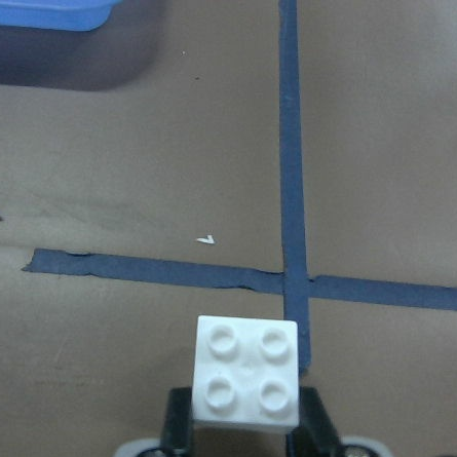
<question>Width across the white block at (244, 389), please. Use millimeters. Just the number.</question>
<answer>31</answer>
